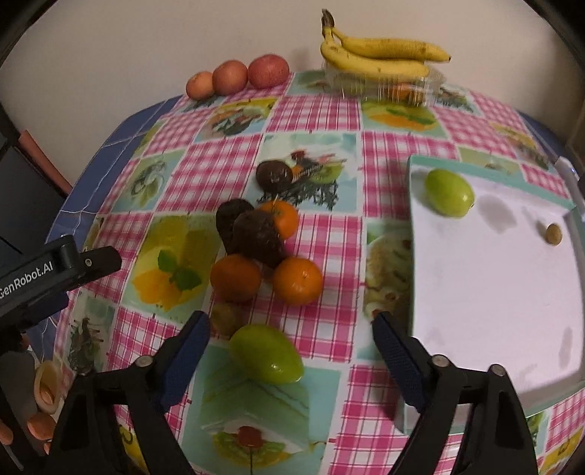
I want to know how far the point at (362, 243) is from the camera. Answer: ~18.8cm.
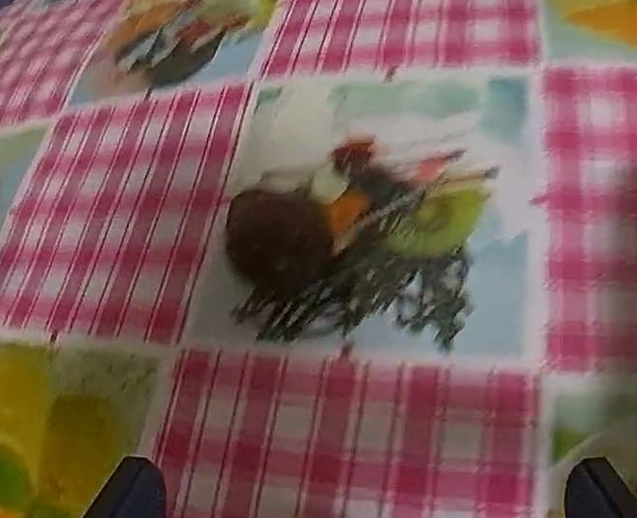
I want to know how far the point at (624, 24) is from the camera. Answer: ~21.6cm.
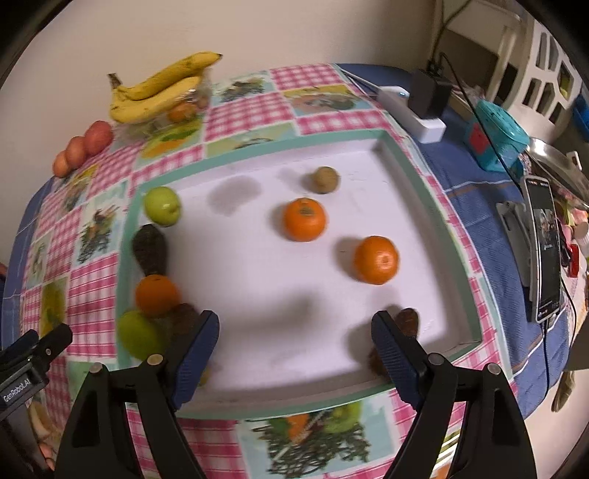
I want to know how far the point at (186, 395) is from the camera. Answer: ~6.5cm.
